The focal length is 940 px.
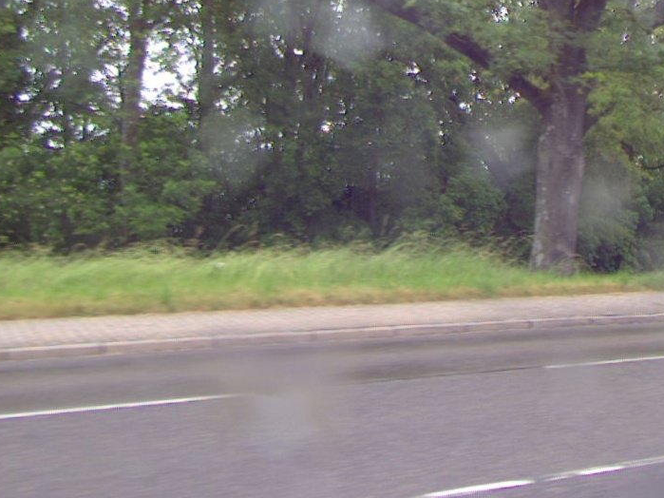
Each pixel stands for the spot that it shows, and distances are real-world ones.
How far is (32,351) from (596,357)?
5760 mm

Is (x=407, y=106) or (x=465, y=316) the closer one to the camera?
(x=465, y=316)

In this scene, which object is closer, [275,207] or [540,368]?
[540,368]

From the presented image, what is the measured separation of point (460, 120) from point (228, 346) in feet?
110

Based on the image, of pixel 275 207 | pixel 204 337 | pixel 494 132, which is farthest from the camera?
pixel 494 132

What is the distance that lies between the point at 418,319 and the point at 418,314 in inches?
19.5

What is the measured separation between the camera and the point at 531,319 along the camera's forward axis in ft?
42.1

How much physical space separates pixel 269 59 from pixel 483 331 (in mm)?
23965

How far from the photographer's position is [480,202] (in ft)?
110

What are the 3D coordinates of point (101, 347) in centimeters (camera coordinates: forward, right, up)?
(1044, -246, -100)

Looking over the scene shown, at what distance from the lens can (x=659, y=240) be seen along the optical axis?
236 ft

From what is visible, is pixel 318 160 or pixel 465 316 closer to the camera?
pixel 465 316

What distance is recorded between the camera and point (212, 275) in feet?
53.5

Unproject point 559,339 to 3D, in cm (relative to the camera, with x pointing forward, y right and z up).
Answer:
(1067, 264, -101)

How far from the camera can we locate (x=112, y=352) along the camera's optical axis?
1014cm

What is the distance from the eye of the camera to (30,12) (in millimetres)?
35713

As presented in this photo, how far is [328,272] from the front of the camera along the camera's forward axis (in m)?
16.8

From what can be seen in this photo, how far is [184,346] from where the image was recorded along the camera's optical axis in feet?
34.2

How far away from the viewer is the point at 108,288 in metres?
13.5

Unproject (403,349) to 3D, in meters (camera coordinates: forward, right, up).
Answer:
(9.85, 0.76, -1.00)

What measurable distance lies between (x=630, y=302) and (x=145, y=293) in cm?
738

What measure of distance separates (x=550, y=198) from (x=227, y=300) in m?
9.27

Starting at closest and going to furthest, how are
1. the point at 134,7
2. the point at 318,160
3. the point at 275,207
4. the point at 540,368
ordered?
1. the point at 540,368
2. the point at 134,7
3. the point at 318,160
4. the point at 275,207
